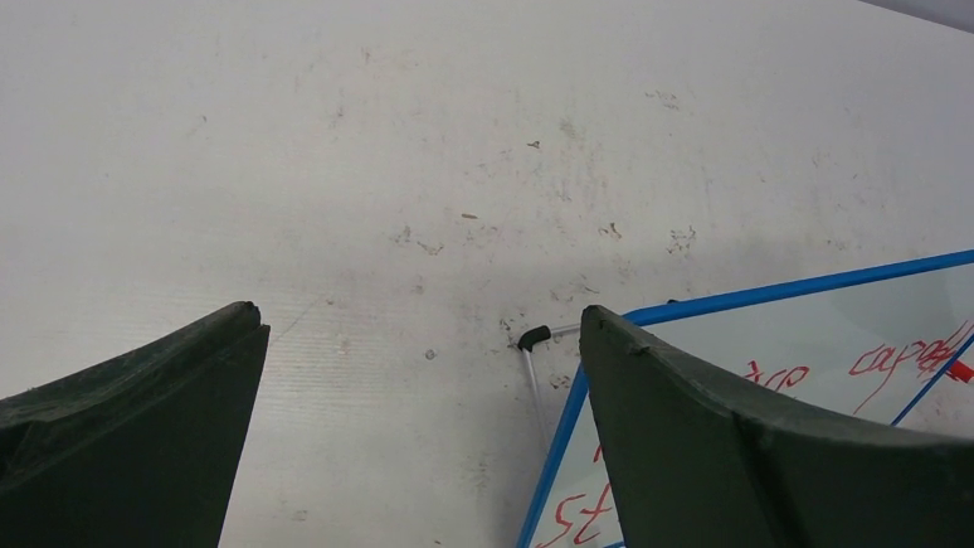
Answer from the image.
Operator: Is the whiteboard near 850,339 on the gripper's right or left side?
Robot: That's right.
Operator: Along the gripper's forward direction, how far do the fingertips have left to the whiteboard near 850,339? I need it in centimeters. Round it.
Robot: Something like 6 cm.
